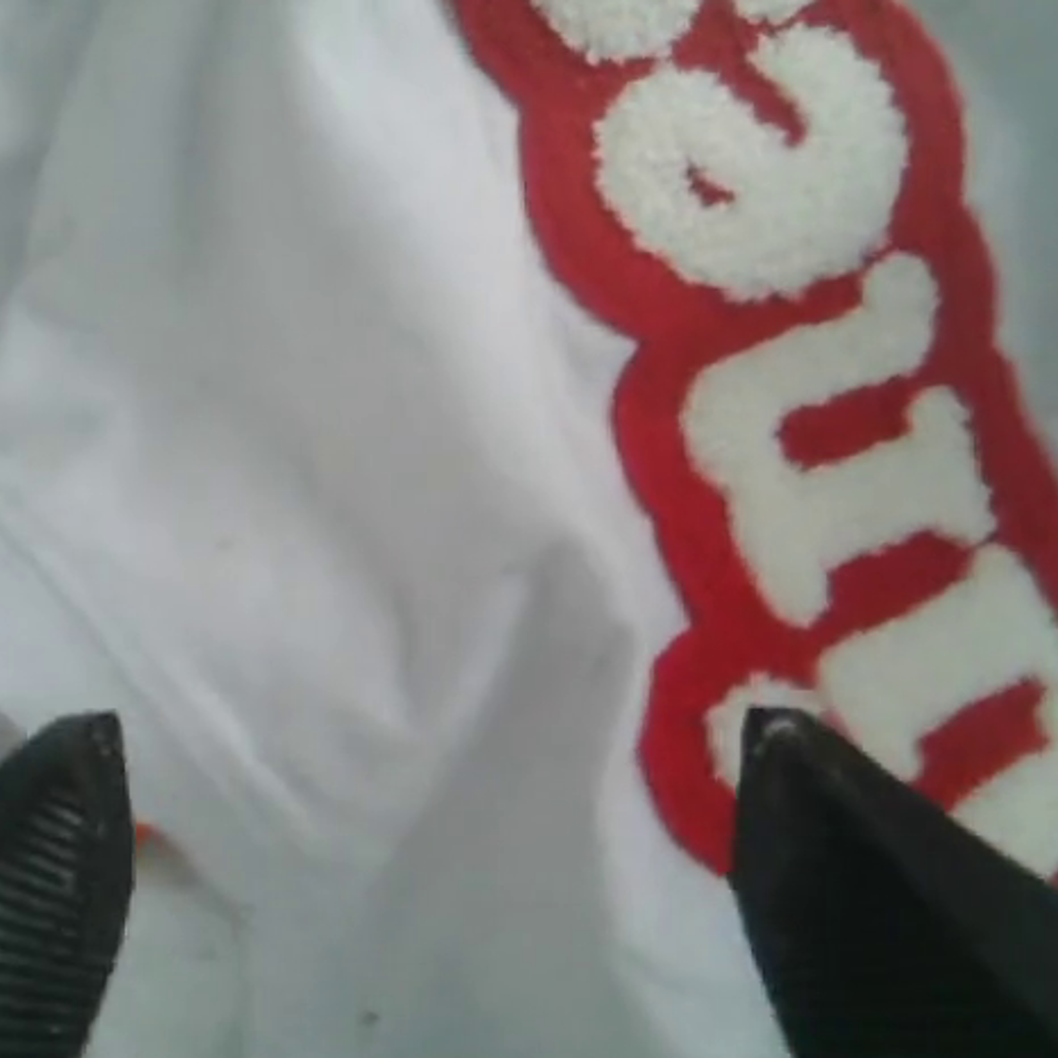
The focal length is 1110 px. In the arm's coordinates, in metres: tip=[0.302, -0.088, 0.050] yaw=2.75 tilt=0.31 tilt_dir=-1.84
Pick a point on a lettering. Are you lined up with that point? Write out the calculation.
Lettering: at (836, 523)
Going straight down, the gripper lands at: (446, 688)
Gap right in the image ≈ 0.064 m
Gap up in the image ≈ 0.024 m
Image right, in the arm's axes = (cos(yaw), sin(yaw)) = (cos(2.75), sin(2.75)) = (-0.924, 0.382)
Image up, in the arm's axes = (-sin(yaw), cos(yaw)) = (-0.382, -0.924)
Move = gap right × image right + gap up × image up = 0.064 × (-0.924, 0.382) + 0.024 × (-0.382, -0.924) = (-0.068, 0.002) m
New position = tip + move = (0.302, -0.088) + (-0.068, 0.002) = (0.234, -0.086) m
Distance to move = √((-0.068)² + 0.002²) = 0.068 m
Lined up (within 0.02 m)? 0.068 ≥ 0.02, so no
